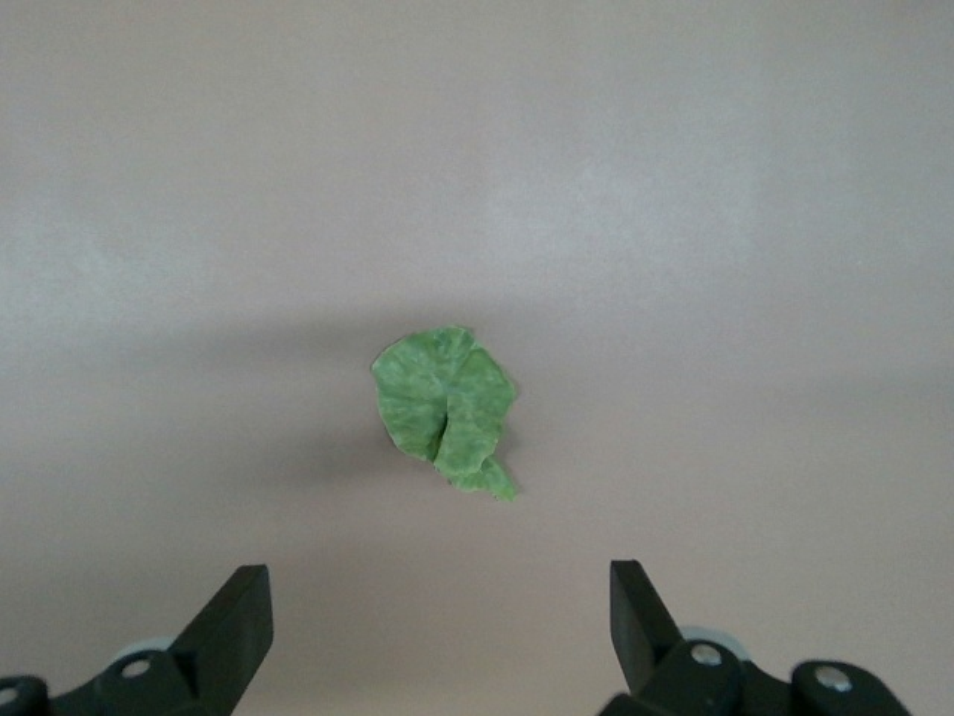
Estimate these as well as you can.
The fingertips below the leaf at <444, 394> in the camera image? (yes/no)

Yes.

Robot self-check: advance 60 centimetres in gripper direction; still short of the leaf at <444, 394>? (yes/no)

No.

